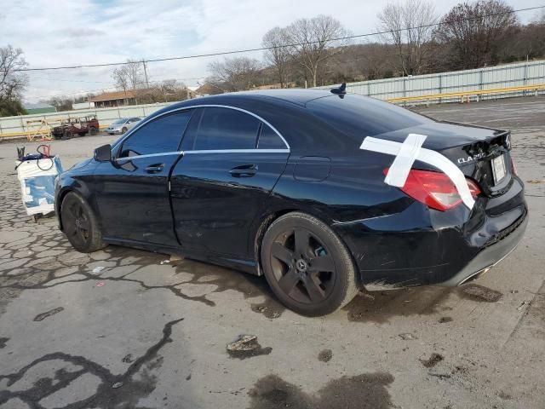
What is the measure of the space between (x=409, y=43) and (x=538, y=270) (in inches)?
2488

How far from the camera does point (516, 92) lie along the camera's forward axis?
31.8m

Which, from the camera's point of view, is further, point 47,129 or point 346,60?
point 346,60

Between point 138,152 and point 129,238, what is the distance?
868mm

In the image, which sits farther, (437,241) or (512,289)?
(512,289)

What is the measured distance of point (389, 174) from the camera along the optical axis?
2.67 meters

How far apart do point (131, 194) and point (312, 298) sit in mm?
2109

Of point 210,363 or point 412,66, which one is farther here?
point 412,66

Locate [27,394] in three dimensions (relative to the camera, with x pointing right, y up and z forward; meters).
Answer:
(-1.42, -1.10, 2.56)

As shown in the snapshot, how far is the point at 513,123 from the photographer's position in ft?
47.1

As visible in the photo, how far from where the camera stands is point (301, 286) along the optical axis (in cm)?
320

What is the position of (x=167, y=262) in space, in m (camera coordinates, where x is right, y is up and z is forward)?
(-1.09, -0.59, 4.56)

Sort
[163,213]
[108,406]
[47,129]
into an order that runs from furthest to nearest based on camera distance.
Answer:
[47,129] > [163,213] > [108,406]

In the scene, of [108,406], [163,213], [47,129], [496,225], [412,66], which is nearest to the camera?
[108,406]

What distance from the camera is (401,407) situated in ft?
7.24

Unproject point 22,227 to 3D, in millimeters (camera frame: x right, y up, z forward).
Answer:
(-3761, -340, 6648)

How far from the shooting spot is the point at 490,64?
53562 millimetres

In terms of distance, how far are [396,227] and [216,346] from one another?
1397 mm

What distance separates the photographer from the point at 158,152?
4.04 m

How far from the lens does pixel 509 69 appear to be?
3262 centimetres

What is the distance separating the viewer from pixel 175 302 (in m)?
3.62

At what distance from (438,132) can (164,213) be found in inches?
92.9

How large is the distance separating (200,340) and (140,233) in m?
1.59
